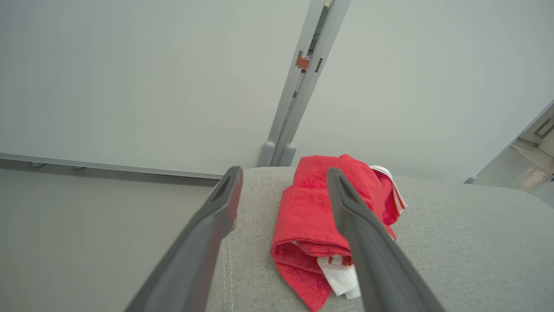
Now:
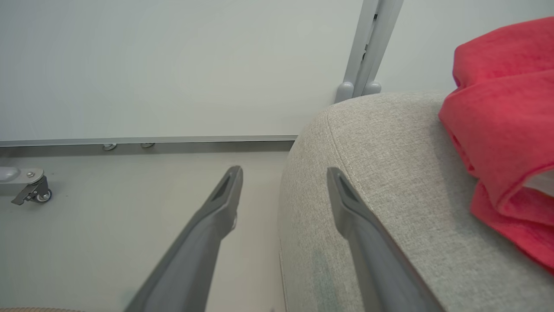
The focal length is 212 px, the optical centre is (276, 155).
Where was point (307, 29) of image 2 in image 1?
[240, 101]
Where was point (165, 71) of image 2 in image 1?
[112, 110]
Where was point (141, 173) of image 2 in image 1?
[66, 195]
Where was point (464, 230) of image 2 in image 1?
[268, 267]
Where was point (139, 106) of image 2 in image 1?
[78, 133]
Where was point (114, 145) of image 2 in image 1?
[41, 164]
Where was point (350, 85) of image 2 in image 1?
[273, 144]
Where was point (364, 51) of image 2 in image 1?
[283, 122]
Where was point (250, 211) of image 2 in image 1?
[171, 242]
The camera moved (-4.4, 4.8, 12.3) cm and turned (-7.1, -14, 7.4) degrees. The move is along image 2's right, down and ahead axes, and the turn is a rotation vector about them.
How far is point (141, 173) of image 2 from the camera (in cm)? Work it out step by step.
In image 1: (66, 195)
Lens distortion: too large to triangulate
Estimated depth: about 57.6 cm
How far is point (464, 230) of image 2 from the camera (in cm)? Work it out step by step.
In image 1: (268, 267)
Lens distortion: too large to triangulate
Estimated depth: about 11.7 cm
